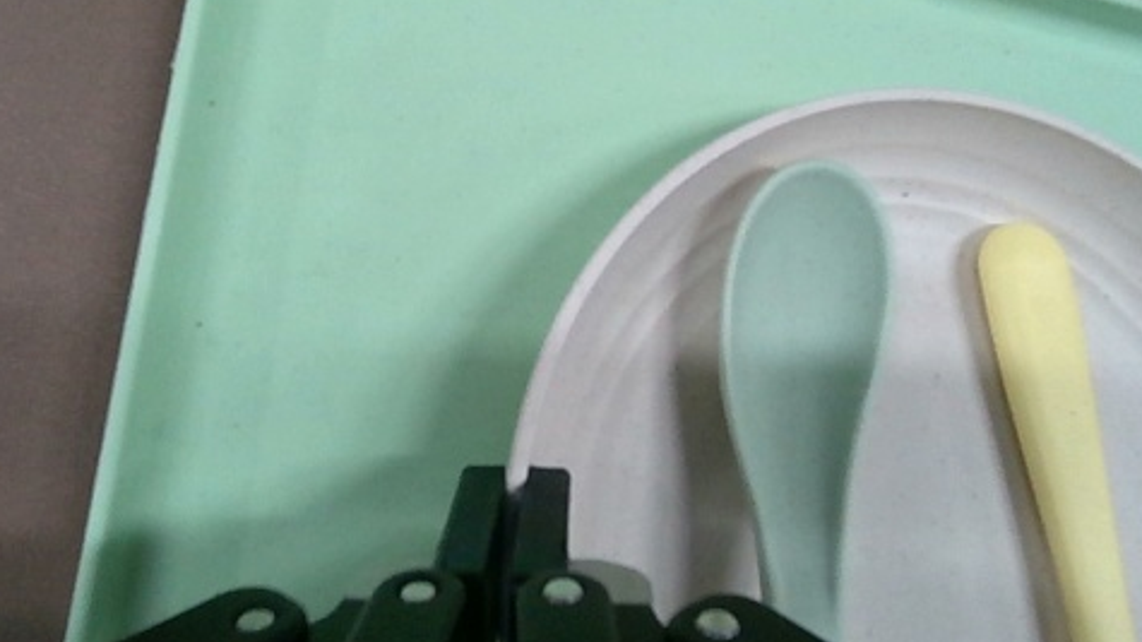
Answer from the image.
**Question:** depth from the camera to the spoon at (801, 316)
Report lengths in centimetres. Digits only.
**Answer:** 18.0

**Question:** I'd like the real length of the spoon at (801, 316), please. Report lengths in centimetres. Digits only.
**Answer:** 8.1

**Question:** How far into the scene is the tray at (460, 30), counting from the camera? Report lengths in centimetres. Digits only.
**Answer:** 18.7

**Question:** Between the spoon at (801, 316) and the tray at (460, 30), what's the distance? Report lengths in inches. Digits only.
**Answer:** 3.5

